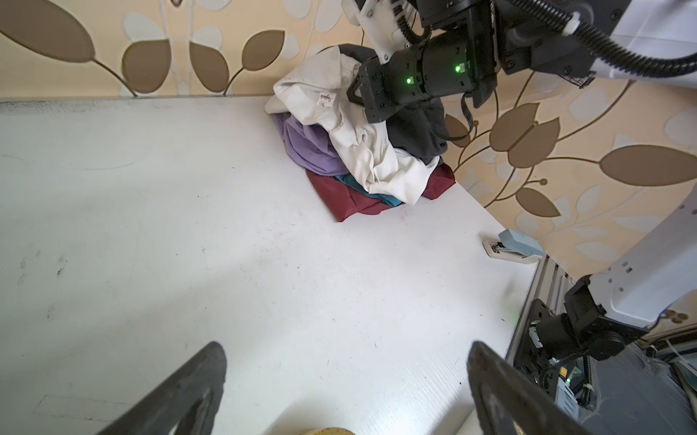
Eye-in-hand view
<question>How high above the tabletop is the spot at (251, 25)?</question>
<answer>4.7 inches</answer>
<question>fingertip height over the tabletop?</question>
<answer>8.5 inches</answer>
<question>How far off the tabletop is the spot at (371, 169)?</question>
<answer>3.3 inches</answer>
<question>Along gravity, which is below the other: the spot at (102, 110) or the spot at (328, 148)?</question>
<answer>The spot at (102, 110)</answer>
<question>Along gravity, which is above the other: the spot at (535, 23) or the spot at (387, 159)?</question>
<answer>The spot at (535, 23)</answer>
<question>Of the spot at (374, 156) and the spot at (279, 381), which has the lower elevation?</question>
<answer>The spot at (279, 381)</answer>
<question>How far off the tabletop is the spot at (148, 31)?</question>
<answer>3.5 inches</answer>
